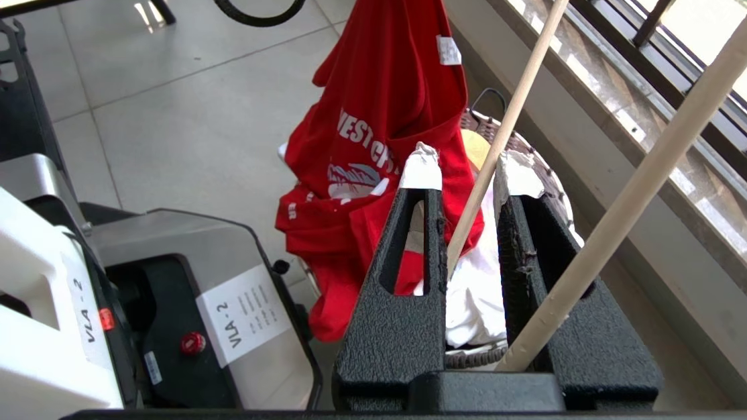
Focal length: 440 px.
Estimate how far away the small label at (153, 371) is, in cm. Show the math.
True size ≈ 4.1 cm
Endpoints: (148, 352), (157, 383)
Apparent size = √((157 - 148)² + (383 - 352)²) = 32 px
Depth = focal length × true size / apparent size = 440 × 4.1 / 32 = 56.4 cm
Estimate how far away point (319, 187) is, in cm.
52.9
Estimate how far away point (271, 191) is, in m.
0.951
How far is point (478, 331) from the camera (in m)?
0.493
